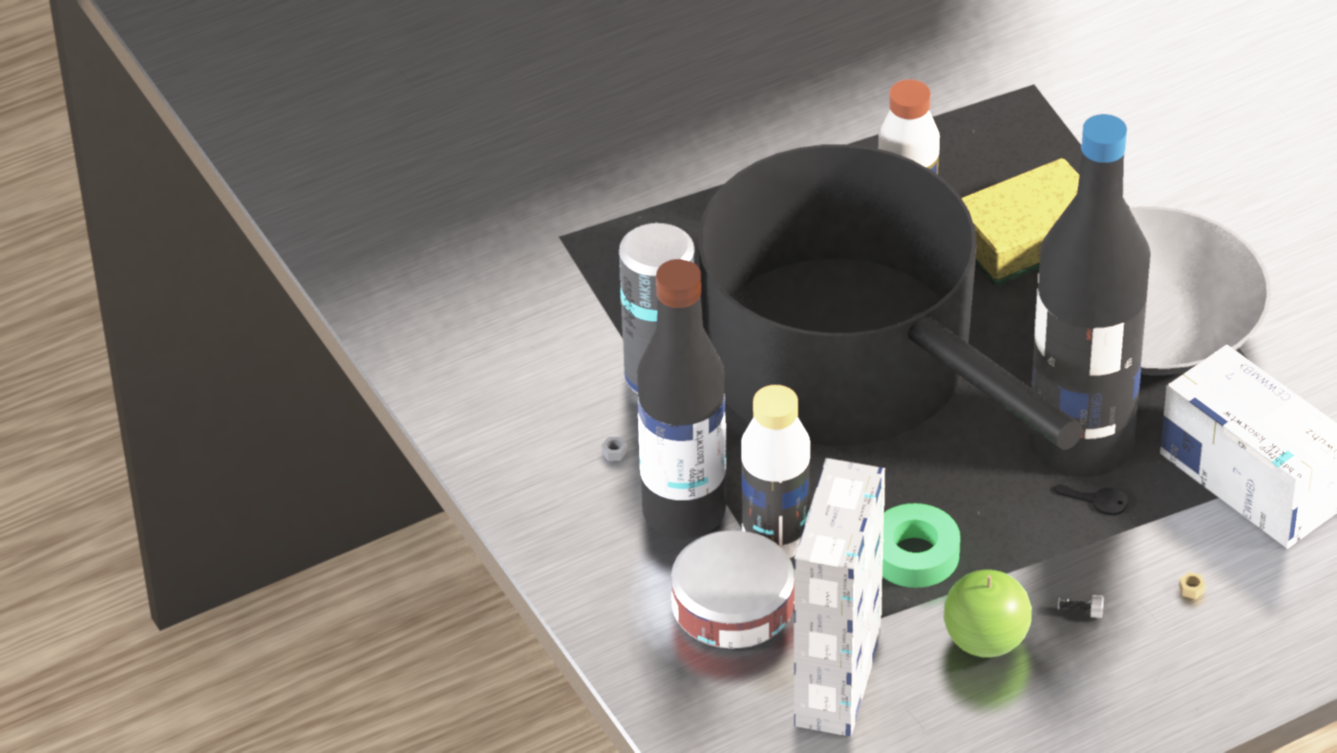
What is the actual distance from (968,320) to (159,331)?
98.6 cm

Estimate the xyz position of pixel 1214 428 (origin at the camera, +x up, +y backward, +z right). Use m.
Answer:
(-0.037, -2.897, 0.383)

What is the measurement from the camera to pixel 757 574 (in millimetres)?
2846

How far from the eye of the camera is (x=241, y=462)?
3.876 m

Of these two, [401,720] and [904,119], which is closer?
[904,119]

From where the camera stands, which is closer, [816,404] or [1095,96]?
[816,404]

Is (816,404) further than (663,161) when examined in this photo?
No

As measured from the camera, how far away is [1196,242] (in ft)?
10.108

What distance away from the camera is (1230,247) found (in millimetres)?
3065

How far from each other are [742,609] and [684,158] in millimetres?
498

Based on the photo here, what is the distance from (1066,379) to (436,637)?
1.206 meters

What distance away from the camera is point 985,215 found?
10.142 ft

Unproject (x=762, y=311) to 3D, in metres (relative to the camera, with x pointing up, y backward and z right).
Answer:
(0.049, -3.071, 0.070)

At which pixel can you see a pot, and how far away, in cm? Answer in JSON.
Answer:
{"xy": [850, 275], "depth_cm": 309.6}

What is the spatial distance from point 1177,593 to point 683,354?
0.388 meters

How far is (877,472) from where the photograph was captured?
2725mm

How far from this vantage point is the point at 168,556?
12.822 ft

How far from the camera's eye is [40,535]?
4.060 m
